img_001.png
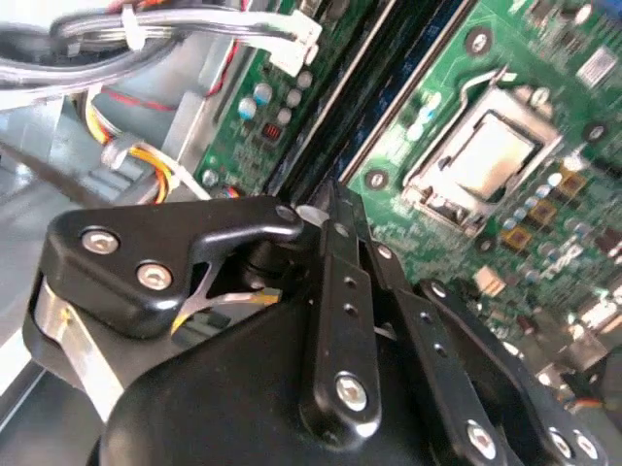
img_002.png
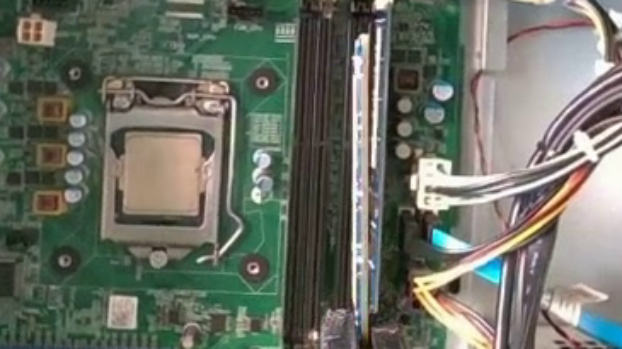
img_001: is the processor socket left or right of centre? right
